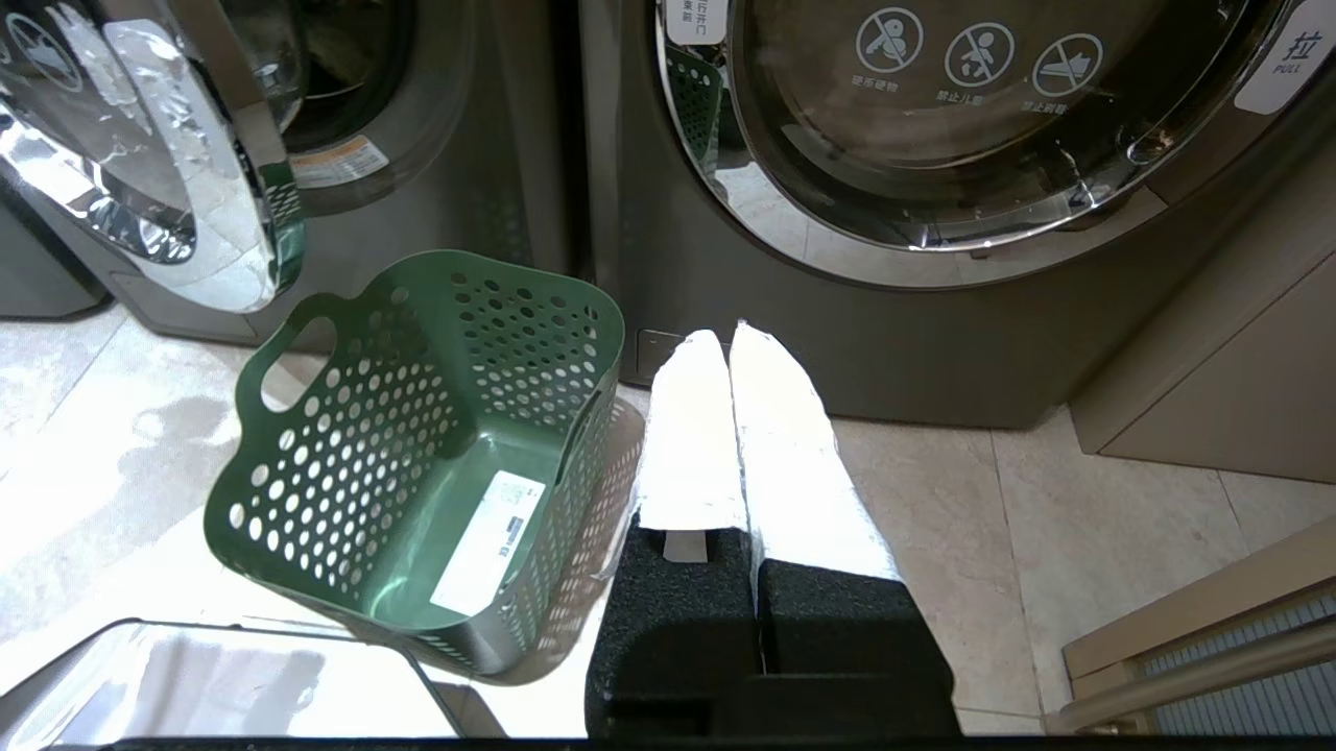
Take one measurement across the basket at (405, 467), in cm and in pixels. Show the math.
True size ≈ 44.3 cm
Opposite edges: (347, 617), (487, 258)
Apparent size = √((487 − 347)² + (617 − 258)²) = 385 px
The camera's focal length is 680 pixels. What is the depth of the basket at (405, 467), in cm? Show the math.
Distance from the camera = focal length × true size / apparent size = 680 × 44.3 / 385 = 78.2 cm
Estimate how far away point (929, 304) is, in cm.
78.8
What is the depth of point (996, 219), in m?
0.678
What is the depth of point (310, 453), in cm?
67.9
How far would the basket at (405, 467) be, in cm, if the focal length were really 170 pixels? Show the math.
Distance from the camera = focal length × true size / apparent size = 170 × 44.3 / 385 = 19.6 cm
